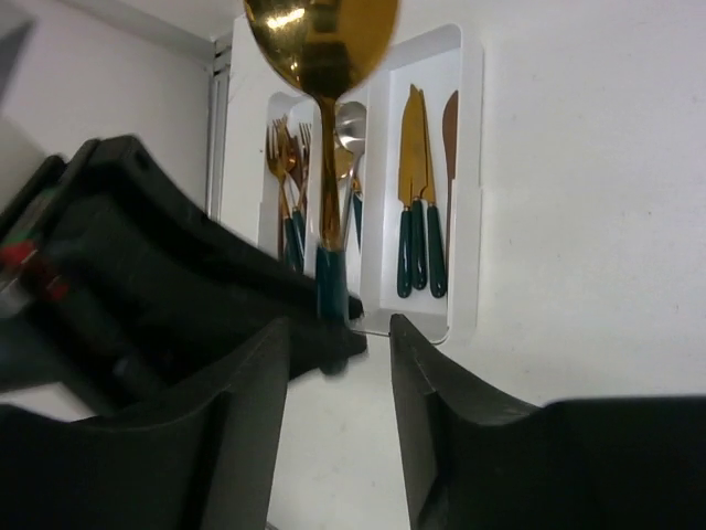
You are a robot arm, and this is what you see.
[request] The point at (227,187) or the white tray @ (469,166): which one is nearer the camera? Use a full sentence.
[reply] In the depth comparison of the point at (227,187) and the white tray @ (469,166), the closer one is the white tray @ (469,166).
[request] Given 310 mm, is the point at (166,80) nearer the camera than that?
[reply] no
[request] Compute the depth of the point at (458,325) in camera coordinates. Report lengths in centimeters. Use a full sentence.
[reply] In this image, the depth of the point at (458,325) is roughly 34.7 cm.
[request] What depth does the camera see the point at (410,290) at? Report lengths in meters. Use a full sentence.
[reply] The range from the camera to the point at (410,290) is 0.405 m.
